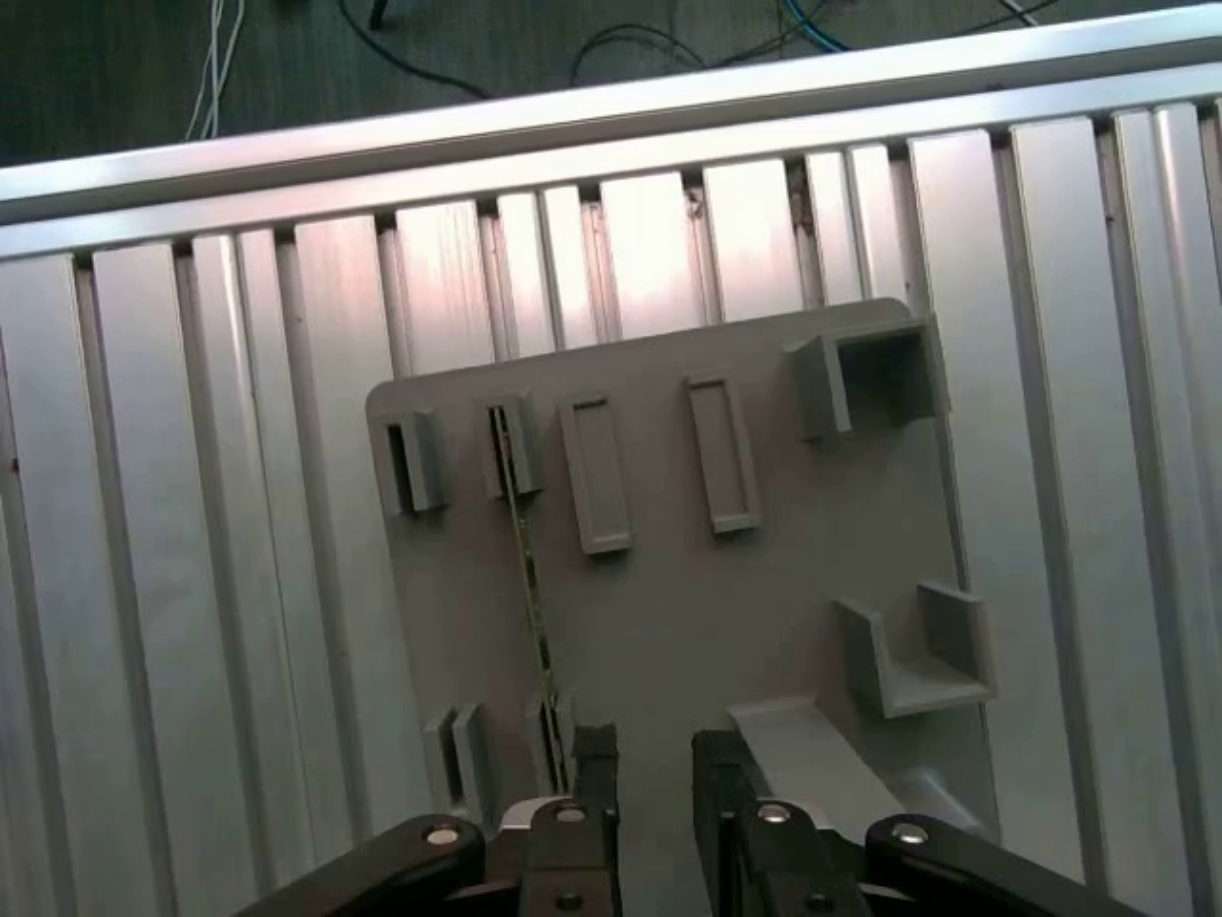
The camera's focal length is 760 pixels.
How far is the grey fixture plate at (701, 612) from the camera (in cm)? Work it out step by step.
Physical size ~ 20.5 cm
Edge pixels: (412, 670), (954, 577)
Size in pixels = sqrt((954 - 412)**2 + (670 - 577)**2) = 550 px
Distance = focal length * physical size / size in pixels = 760 * 20.5 / 550 = 28.3 cm
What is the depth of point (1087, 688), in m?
0.286
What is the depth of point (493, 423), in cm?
26.2
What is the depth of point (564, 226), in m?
0.291
